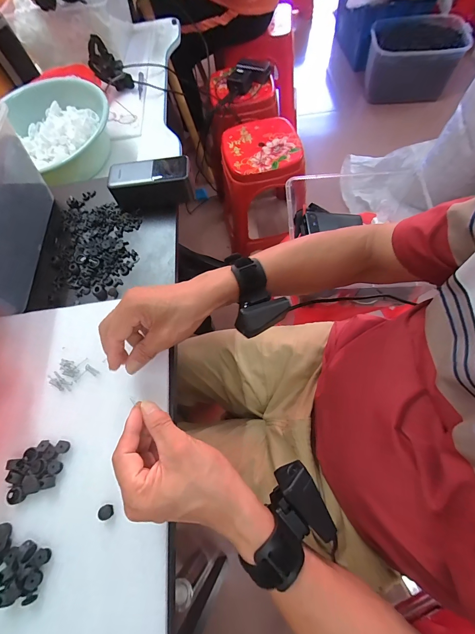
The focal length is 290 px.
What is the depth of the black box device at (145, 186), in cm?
48.2
